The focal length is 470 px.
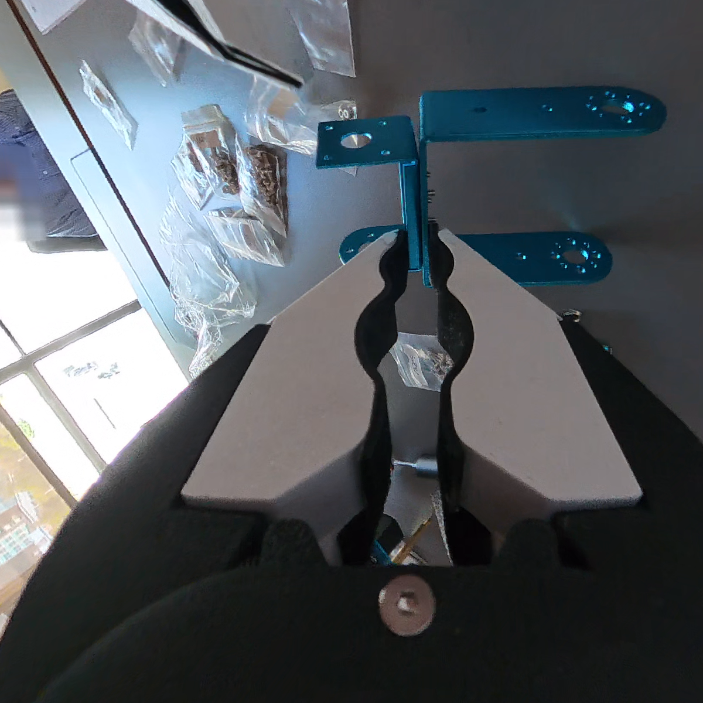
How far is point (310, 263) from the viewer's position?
1.015ft

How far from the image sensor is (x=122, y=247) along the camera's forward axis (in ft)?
2.014

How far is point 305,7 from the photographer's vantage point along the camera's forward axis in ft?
0.608

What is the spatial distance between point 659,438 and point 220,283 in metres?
0.403

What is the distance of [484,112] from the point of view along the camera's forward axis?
111mm

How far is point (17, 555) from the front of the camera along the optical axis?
3444 mm

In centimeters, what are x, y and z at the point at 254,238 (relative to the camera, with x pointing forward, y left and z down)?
(33.0, 6.5, -8.2)

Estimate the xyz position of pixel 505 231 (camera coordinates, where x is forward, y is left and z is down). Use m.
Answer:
(0.180, -0.063, -0.050)

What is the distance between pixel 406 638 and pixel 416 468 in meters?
0.287

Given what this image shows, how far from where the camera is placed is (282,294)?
1.197 feet

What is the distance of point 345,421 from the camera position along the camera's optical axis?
0.079 metres

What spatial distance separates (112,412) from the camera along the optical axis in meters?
3.642

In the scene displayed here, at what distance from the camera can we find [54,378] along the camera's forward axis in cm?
338.9

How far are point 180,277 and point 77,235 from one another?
6.541 ft

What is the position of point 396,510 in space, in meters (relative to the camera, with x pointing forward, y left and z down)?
(0.441, -0.044, 0.133)
